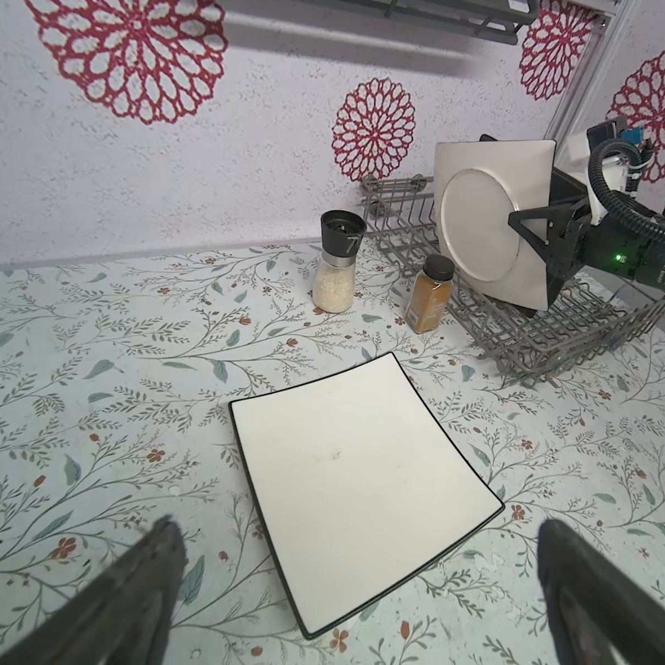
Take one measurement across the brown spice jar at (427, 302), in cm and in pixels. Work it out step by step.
Actual size: about 11.3 cm
Edges: (418, 333), (443, 255)
Size in the image = sqrt((443 - 418)^2 + (333 - 255)^2) = 82 px
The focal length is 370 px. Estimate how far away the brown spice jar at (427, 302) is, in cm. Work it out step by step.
Depth = focal length * actual size / size in the image = 370 * 11.3 / 82 = 51.0 cm
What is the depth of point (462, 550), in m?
0.36
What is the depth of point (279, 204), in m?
0.68
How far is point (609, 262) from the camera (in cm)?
39.6
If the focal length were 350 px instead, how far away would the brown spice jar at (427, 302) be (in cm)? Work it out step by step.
Depth = focal length * actual size / size in the image = 350 * 11.3 / 82 = 48.2 cm
